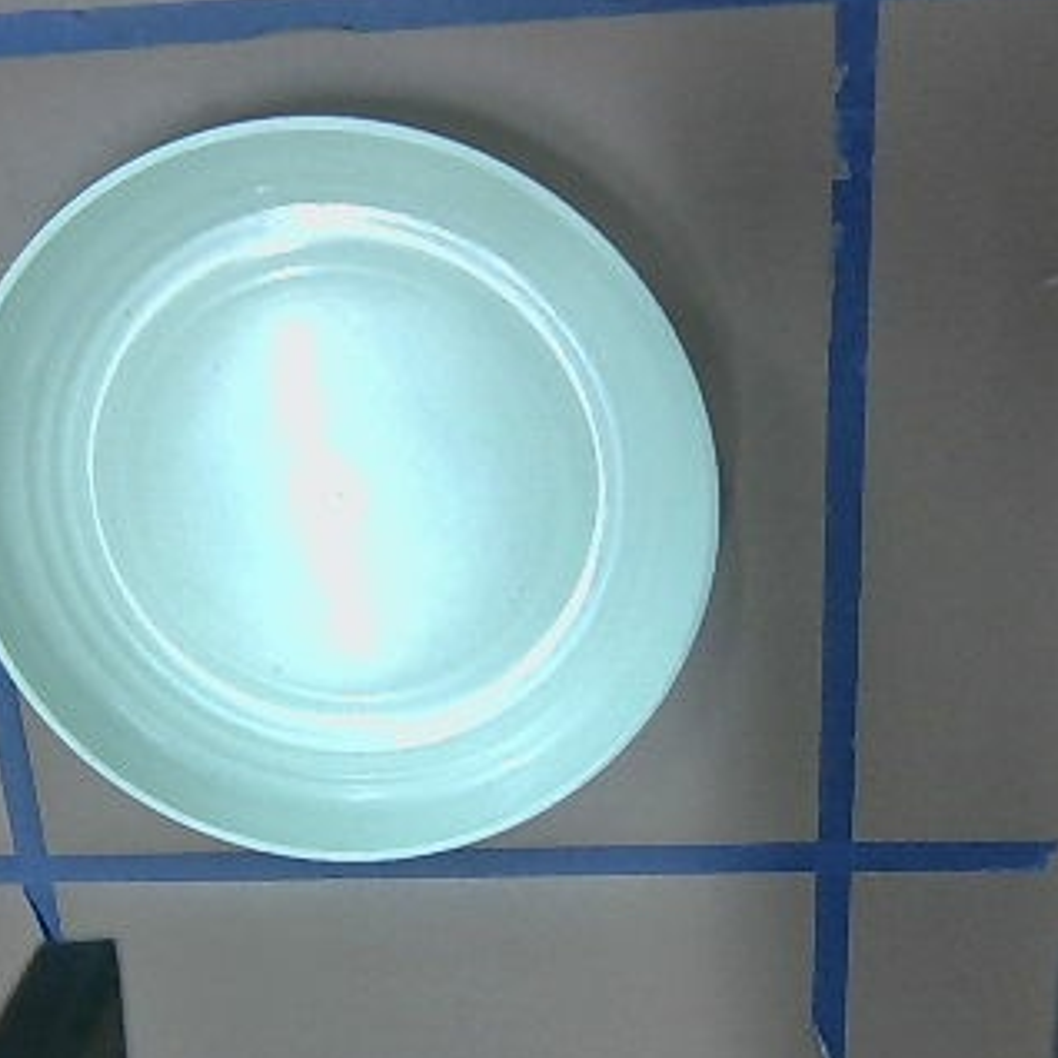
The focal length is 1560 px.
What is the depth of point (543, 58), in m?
0.375
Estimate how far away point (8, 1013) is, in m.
0.128
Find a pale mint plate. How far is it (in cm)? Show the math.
Location: (334, 457)
Edges: (244, 845), (422, 134)
Size in the image = sqrt((422 - 244)^2 + (845 - 134)^2) = 733 px
Actual size: about 19.6 cm
Distance = focal length * actual size / size in the image = 1560 * 19.6 / 733 = 41.7 cm
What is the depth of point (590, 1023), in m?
0.475
